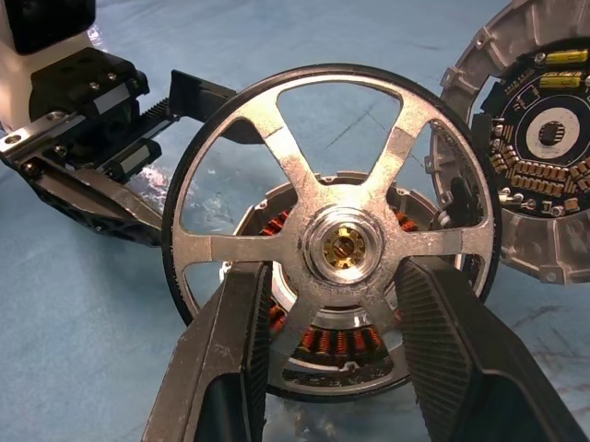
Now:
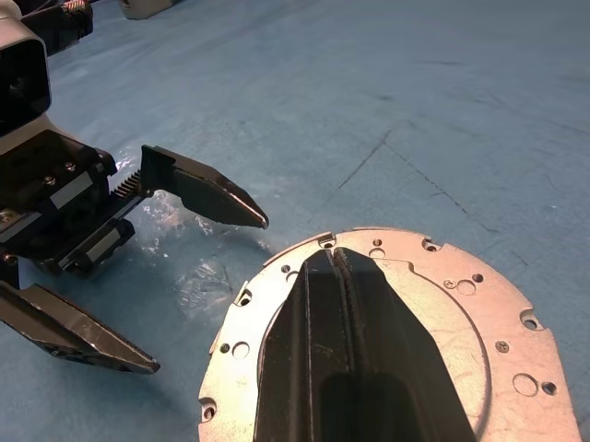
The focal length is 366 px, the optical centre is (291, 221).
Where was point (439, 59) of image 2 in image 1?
[423, 45]
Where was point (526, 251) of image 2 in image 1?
hidden
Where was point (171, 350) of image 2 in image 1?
hidden
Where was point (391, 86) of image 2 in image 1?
[379, 65]
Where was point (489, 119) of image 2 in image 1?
hidden
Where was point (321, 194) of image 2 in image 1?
[311, 151]
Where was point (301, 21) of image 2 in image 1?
out of view
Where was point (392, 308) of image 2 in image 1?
on the gripper
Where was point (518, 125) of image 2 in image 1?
hidden
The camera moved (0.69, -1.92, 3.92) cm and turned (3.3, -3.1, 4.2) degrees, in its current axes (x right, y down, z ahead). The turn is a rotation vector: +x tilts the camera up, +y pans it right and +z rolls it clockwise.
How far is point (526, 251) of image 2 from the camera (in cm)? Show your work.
In image 1: hidden, so can't triangulate
Depth: about 16.2 cm
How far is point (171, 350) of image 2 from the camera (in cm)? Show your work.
In image 1: hidden, so can't triangulate
Depth: about 15.8 cm
